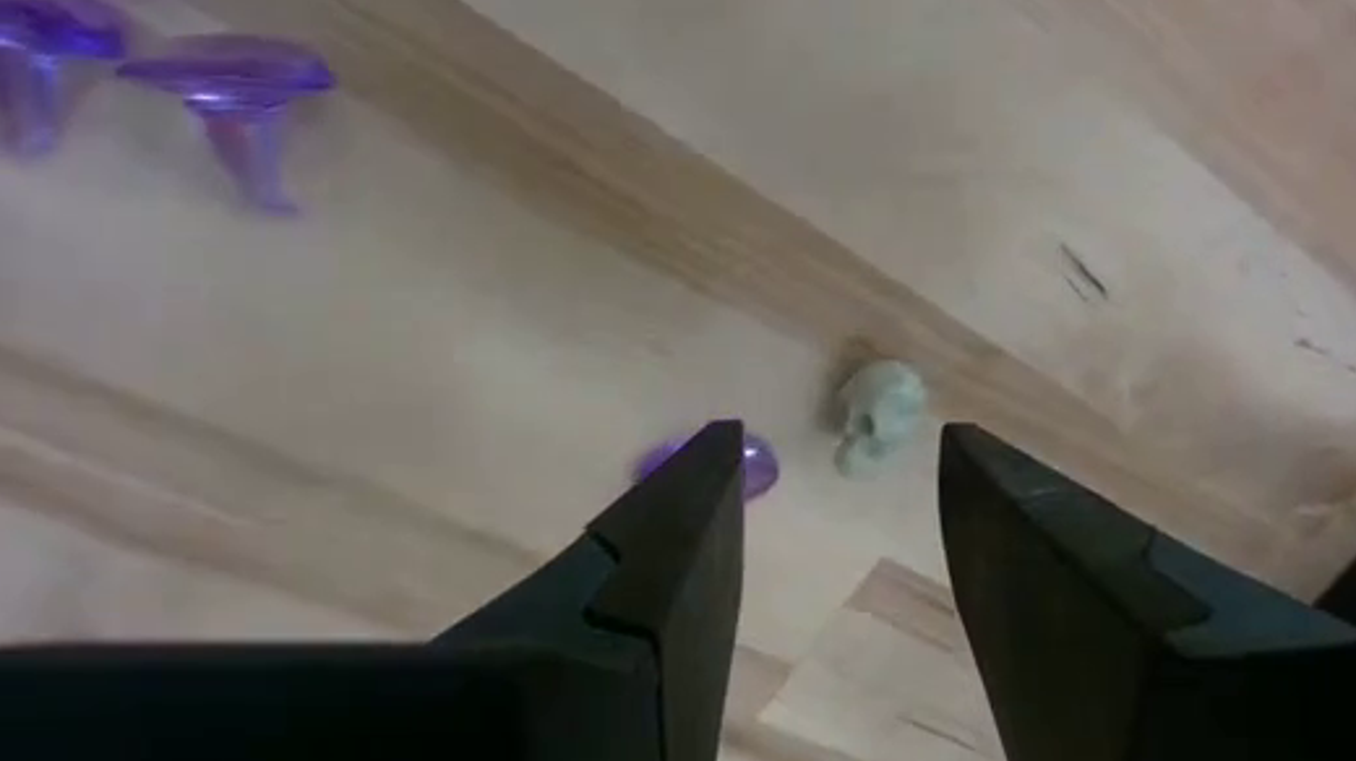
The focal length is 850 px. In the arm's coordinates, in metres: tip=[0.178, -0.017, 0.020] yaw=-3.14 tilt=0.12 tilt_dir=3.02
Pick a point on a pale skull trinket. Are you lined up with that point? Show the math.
Pale skull trinket: at (880, 415)
Going straight down, the gripper lands at: (823, 366)
Error right in the picture ≈ 0.010 m
Error up in the picture ≈ -0.010 m
Picture right, in the arm's axes = (cos(yaw), sin(yaw)) = (cos(-3.14), sin(-3.14)) = (-1.000, -0.002)
Picture up, in the arm's axes = (-sin(yaw), cos(yaw)) = (0.002, -1.000)
Move = error right × picture right + error up × picture up = 0.010 × (-1.000, -0.002) + (-0.010) × (0.002, -1.000) = (-0.010, 0.010) m
Goal = tip + move = (0.178, -0.017) + (-0.010, 0.010) = (0.168, -0.007) m
Distance to move = √((-0.010)² + 0.010²) = 0.014 m
Lined up (within 0.02 m)? 0.014 < 0.02, so yes
